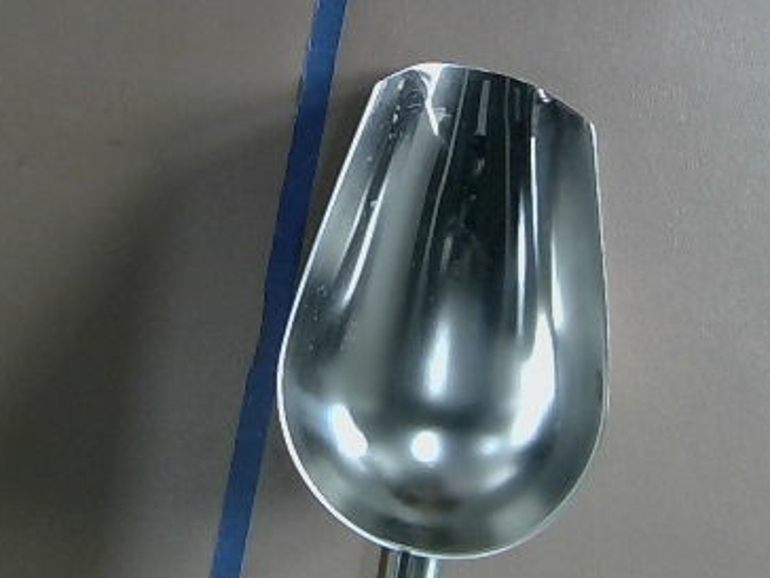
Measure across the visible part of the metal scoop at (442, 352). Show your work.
Actual span ≈ 15.0 cm
Opposite edges: (442, 64), (442, 560)
Apparent span = 560 - 64 = 496 px
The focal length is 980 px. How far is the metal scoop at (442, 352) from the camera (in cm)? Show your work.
Depth = focal length * actual span / apparent span = 980 * 15.0 / 496 = 29.6 cm
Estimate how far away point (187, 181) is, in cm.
32.5
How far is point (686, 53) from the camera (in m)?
0.321
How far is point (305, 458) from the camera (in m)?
0.295
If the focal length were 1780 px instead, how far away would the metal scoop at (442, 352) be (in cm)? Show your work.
Depth = focal length * actual span / apparent span = 1780 * 15.0 / 496 = 53.8 cm
